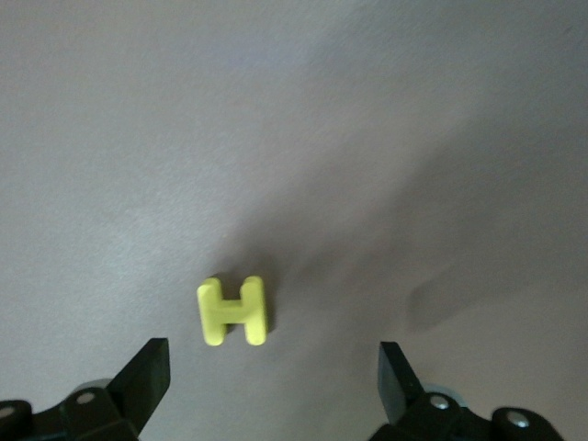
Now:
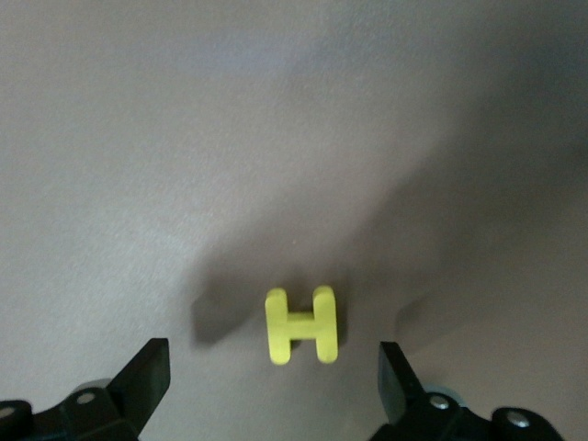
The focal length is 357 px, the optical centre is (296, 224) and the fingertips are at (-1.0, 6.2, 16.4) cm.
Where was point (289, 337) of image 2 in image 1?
[221, 322]
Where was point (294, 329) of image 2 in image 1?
[225, 315]
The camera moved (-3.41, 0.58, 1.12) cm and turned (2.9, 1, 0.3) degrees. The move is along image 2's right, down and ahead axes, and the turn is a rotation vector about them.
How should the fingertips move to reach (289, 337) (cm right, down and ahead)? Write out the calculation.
Same point in image 1: (221, 322)
Lens distortion: small
Without the rotation = (221, 322) rotated by (-2.9, -1, -0.3) degrees = (214, 343)
Shift in x = 214 − 289 = -75 px
Pixels from centre = 214 − 296 = -82 px
Depth = (focal length × move right − pixels from centre × move ahead) / shift = (357 × (-3.41) − (-82) × 1.12) / (-75) = (-1217.37 − (-91.84)) / (-75) = -1125.53 / (-75) = 15.0 cm
Right of the camera = (x − centre x) × depth / focal length = (289 − 296) × 15.0 / 357 = -0.3 cm
Down from the camera = (y − centre y) × depth / focal length = (337 − 224) × 15.0 / 357 = 4.7 cm
From the fingertips = (right, down, depth) − fingertips = (-0.3, 4.7, 15.0) − (-1.0, 6.2, 16.4) = (0.7, -1.5, -1.4) cm
Is that point where the fingertips would close? maybe
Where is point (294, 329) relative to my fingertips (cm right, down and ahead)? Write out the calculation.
Same point in image 1: (225, 315)
Lens distortion: small
Without the rotation = (225, 315) rotated by (-2.9, -1, -0.3) degrees = (218, 335)
Shift in x = 218 − 294 = -76 px
Pixels from centre = 218 − 296 = -78 px
Depth = (focal length × move right − pixels from centre × move ahead) / shift = (357 × (-3.41) − (-78) × 1.12) / (-76) = (-1217.37 − (-87.36)) / (-76) = -1130.01 / (-76) = 14.9 cm
Right of the camera = (x − centre x) × depth / focal length = (294 − 296) × 14.9 / 357 = -0.1 cm
Down from the camera = (y − centre y) × depth / focal length = (329 − 224) × 14.9 / 357 = 4.4 cm
From the fingertips = (right, down, depth) − fingertips = (-0.1, 4.4, 14.9) − (-1.0, 6.2, 16.4) = (0.9, -1.8, -1.5) cm
Is that point where the fingertips would close? no
